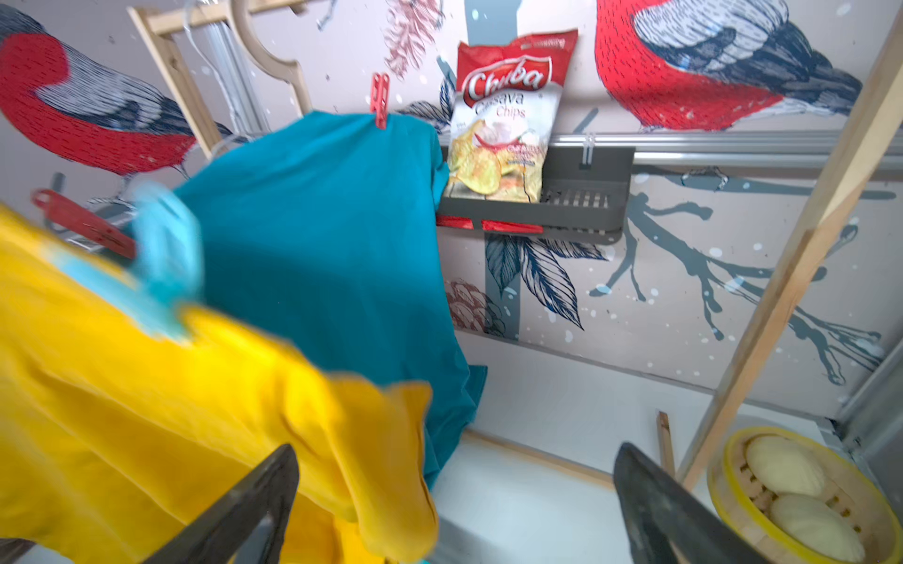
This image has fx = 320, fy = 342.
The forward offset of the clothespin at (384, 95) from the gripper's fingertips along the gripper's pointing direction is 372 mm.
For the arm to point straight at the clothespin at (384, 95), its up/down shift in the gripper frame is 102 mm up.
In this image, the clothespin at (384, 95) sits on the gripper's left.
